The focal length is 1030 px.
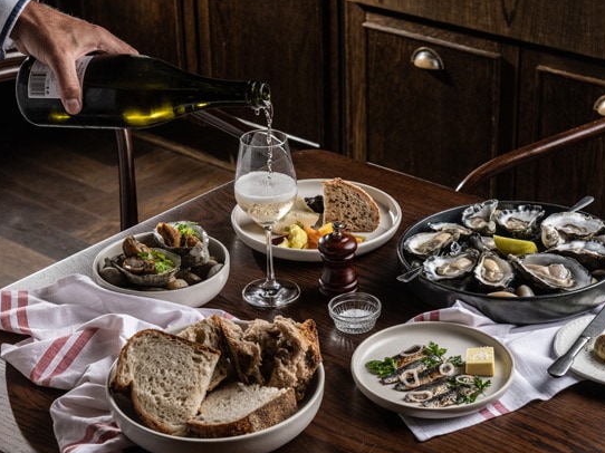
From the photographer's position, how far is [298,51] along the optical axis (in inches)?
137

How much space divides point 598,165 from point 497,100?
1.15ft

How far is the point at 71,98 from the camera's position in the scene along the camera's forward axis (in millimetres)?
1568

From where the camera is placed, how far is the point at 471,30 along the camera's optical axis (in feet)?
9.59

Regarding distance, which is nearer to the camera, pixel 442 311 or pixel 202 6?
pixel 442 311

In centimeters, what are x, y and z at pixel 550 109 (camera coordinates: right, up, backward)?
(68, 32, -280)

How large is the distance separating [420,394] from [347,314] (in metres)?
0.24

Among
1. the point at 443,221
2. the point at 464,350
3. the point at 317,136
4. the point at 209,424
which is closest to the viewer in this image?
the point at 209,424

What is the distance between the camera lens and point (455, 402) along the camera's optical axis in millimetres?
1261

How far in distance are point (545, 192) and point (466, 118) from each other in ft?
1.05

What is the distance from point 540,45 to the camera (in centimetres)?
276

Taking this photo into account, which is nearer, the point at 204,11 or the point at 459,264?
the point at 459,264

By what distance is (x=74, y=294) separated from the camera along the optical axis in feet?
5.00

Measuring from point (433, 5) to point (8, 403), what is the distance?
6.53 ft

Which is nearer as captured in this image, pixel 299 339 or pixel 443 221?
pixel 299 339

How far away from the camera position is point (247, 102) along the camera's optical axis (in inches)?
64.0

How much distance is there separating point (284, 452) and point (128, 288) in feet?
1.52

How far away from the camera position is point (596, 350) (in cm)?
135

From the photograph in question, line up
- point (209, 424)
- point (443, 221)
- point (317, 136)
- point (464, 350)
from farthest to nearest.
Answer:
point (317, 136), point (443, 221), point (464, 350), point (209, 424)

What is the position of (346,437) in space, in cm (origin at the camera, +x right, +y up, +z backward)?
(5, -25, -122)

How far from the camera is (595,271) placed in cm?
153

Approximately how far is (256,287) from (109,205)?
7.74 ft

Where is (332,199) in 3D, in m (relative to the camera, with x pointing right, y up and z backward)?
(0.05, 0.05, -1.77)
